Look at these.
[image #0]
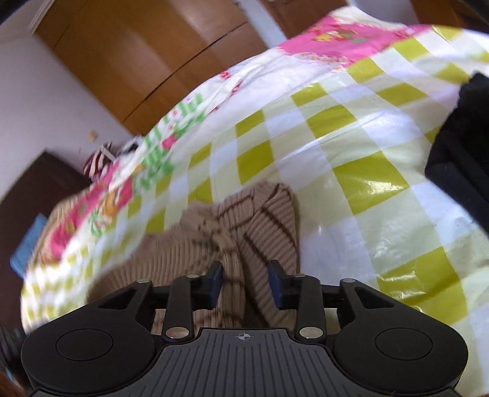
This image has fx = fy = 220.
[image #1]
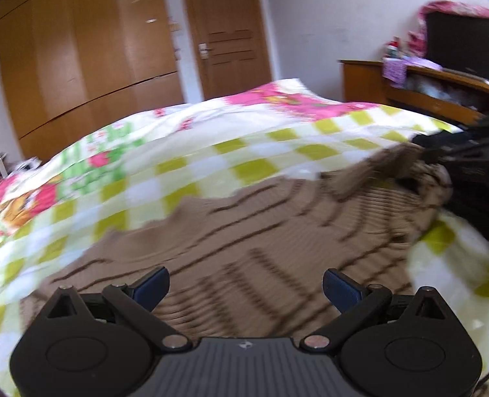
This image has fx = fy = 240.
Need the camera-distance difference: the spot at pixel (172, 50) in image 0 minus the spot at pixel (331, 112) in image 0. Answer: 1.324 meters
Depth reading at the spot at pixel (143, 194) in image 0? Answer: 0.492 meters
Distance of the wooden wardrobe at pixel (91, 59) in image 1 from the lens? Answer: 1.434 meters
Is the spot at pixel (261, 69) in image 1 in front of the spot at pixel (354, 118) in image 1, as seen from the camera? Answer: No
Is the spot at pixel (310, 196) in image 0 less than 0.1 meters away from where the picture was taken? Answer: No
